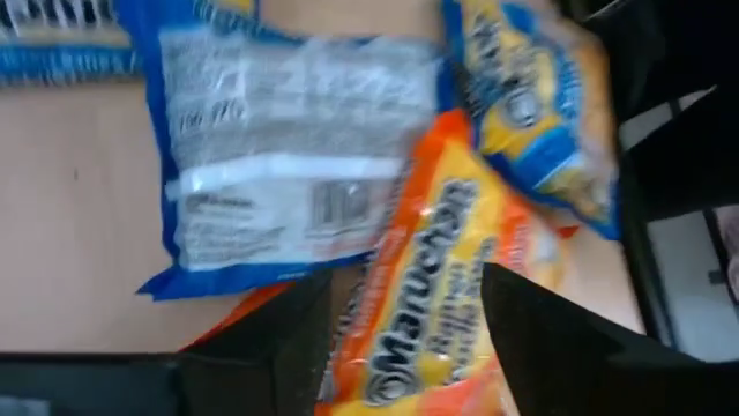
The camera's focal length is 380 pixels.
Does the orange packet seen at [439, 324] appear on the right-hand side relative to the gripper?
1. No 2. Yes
2.
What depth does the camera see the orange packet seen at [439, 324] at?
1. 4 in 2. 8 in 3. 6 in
3.
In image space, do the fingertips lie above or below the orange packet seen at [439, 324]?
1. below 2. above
2.
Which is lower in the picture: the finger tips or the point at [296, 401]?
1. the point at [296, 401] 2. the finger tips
1.
